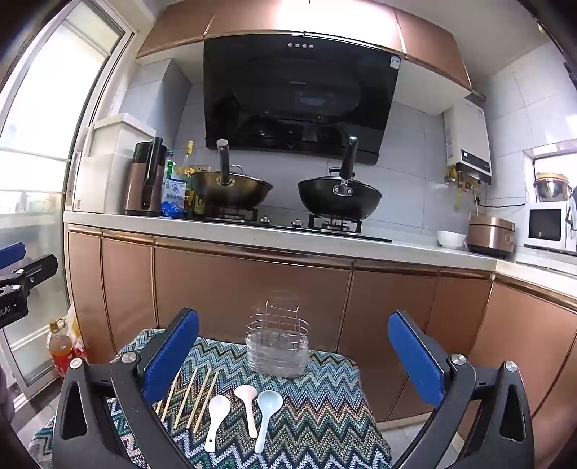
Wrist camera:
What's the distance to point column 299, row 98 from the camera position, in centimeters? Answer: About 74.8 cm.
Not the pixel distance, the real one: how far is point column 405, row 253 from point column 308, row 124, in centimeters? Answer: About 73.6 cm.
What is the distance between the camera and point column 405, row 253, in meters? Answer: About 0.560 m.
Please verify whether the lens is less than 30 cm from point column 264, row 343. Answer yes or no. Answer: No.
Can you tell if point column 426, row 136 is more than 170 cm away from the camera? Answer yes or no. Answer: No.
